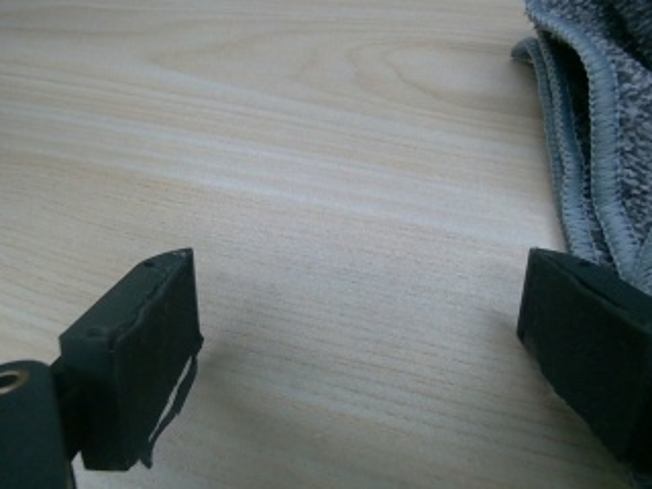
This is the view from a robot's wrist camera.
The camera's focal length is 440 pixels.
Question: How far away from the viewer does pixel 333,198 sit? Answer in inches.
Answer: Approximately 5 in

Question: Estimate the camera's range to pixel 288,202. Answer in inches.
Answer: Approximately 5 in

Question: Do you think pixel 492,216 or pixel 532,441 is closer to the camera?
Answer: Pixel 532,441

